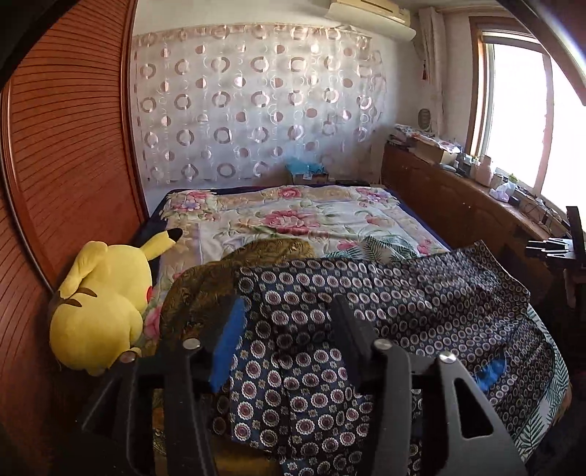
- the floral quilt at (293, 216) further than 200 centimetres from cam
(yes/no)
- No.
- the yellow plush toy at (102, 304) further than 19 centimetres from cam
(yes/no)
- Yes.
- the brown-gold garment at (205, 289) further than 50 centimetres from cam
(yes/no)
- No.
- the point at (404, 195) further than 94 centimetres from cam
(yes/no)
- Yes.
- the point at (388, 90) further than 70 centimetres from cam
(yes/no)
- Yes.
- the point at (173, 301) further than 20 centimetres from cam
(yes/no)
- Yes.
